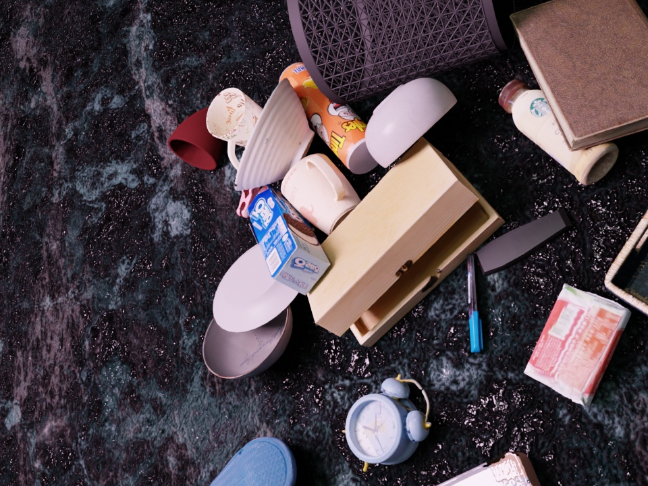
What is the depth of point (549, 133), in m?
0.72
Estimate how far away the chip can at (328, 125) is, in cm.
92.8
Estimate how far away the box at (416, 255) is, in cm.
81.1
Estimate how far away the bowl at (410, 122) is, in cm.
80.9
